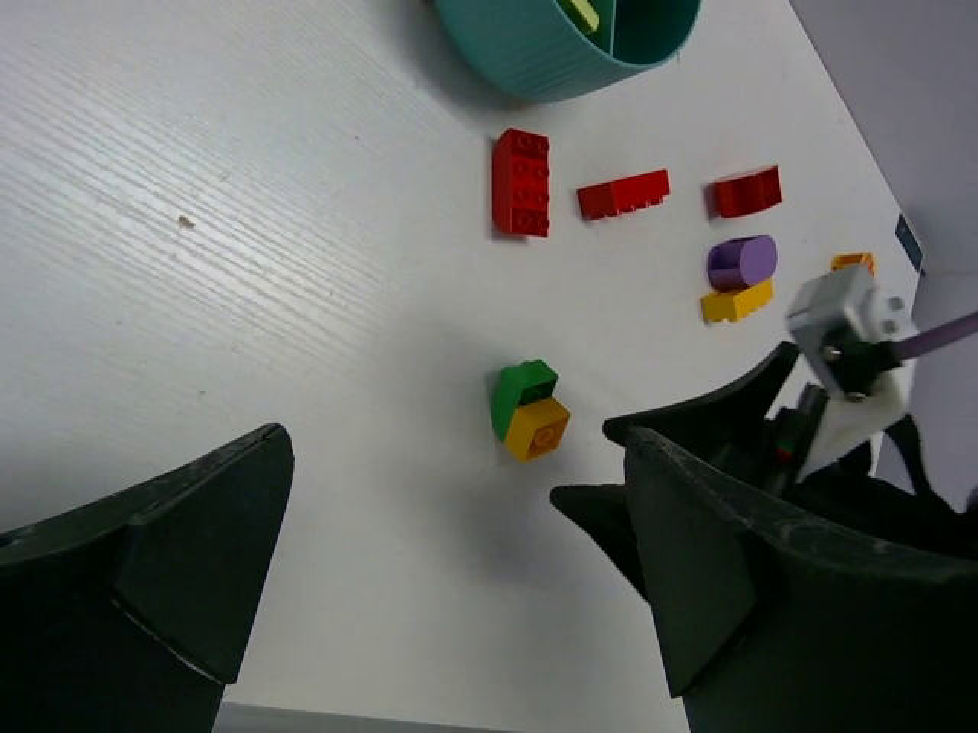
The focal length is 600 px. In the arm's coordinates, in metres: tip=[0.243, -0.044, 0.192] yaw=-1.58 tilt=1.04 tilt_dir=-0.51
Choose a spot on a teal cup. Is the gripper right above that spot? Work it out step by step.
Teal cup: pixel (527, 46)
Where the gripper would land: (231, 397)
Gap right in the picture ≈ 0.125 m
Gap up in the picture ≈ 0.181 m
Picture right, in the arm's axes = (cos(yaw), sin(yaw)) = (cos(-1.58), sin(-1.58)) = (-0.009, -1.000)
Picture up, in the arm's axes = (-sin(yaw), cos(yaw)) = (1.000, -0.009)
Move = gap right × picture right + gap up × picture up = 0.125 × (-0.009, -1.000) + 0.181 × (1.000, -0.009) = (0.180, -0.127) m
New position = tip + move = (0.243, -0.044) + (0.180, -0.127) = (0.423, -0.171) m
Distance to move = √(0.180² + (-0.127)²) = 0.220 m
Lined up (within 0.02 m)? 0.220 ≥ 0.02, so no
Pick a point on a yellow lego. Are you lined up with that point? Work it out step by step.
Yellow lego: pixel (722, 306)
Where the gripper would land: (231, 397)
Gap right in the picture ≈ 0.393 m
Gap up in the picture ≈ 0.065 m
Picture right, in the arm's axes = (cos(yaw), sin(yaw)) = (cos(-1.58), sin(-1.58)) = (-0.009, -1.000)
Picture up, in the arm's axes = (-sin(yaw), cos(yaw)) = (1.000, -0.009)
Move = gap right × picture right + gap up × picture up = 0.393 × (-0.009, -1.000) + 0.065 × (1.000, -0.009) = (0.061, -0.394) m
New position = tip + move = (0.243, -0.044) + (0.061, -0.394) = (0.304, -0.438) m
Distance to move = √(0.061² + (-0.394)²) = 0.399 m
Lined up (within 0.02 m)? 0.399 ≥ 0.02, so no
